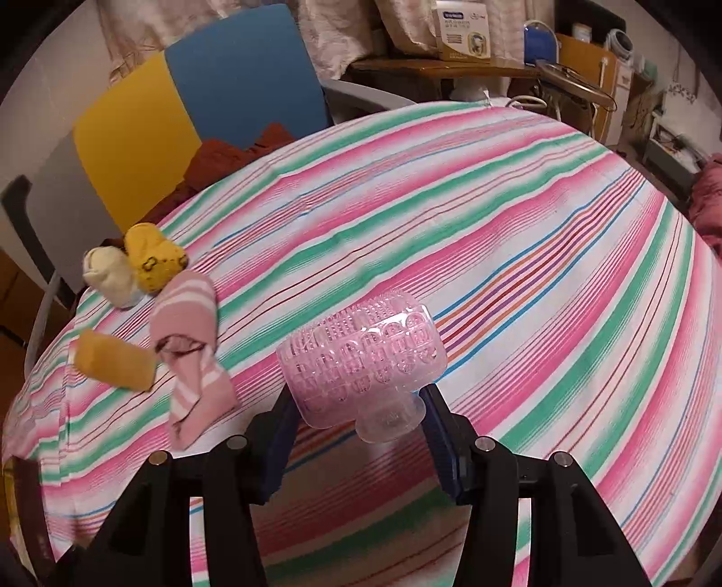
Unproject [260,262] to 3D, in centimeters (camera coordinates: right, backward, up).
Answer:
(-7.9, -20.9, 4.3)

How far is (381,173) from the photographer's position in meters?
0.237

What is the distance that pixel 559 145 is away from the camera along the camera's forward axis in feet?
0.793

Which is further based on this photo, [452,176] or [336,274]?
[452,176]

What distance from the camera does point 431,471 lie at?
0.112 meters

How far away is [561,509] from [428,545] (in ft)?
0.251

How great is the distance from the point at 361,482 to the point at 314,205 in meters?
0.216

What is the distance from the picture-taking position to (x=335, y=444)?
5.06 inches

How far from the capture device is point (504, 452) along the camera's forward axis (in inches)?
2.70

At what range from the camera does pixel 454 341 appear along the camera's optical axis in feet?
0.483

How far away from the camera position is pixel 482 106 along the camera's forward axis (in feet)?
0.984

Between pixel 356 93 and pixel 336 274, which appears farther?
pixel 356 93

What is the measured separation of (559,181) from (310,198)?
0.254m

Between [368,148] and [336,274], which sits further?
[368,148]

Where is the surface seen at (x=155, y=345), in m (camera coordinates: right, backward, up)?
(-0.133, -0.145, -0.019)

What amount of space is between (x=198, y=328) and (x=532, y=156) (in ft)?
1.186

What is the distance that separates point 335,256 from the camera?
7.72 inches

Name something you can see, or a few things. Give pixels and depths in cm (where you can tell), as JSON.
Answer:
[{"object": "dark red cloth", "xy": [235, 153], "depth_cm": 29.5}, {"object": "clear pink plastic brush", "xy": [363, 363]}]
